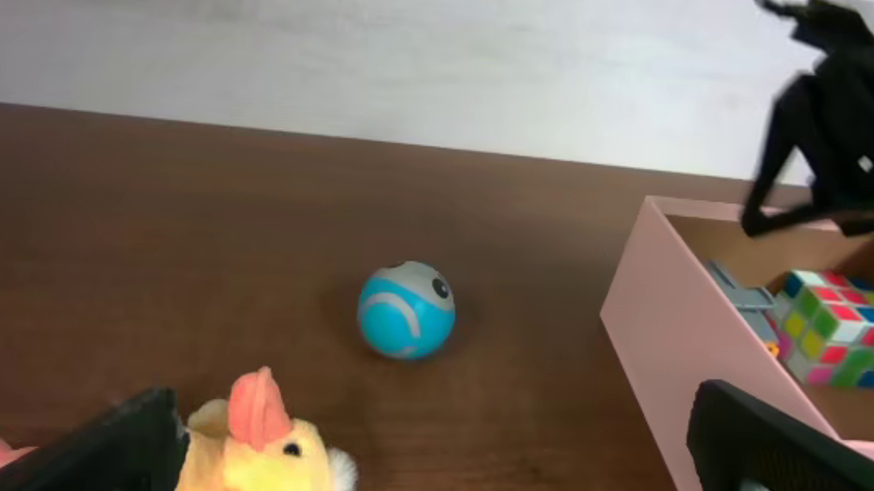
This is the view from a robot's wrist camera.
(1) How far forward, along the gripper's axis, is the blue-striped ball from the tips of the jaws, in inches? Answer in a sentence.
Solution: Moving straight along its axis, the tool tip reaches the level of the blue-striped ball after 6.9 inches.
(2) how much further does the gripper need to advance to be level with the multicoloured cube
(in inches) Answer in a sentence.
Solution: The approach-axis offset between the TCP and the multicoloured cube is 7.9 inches.
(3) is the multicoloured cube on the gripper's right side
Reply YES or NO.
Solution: YES
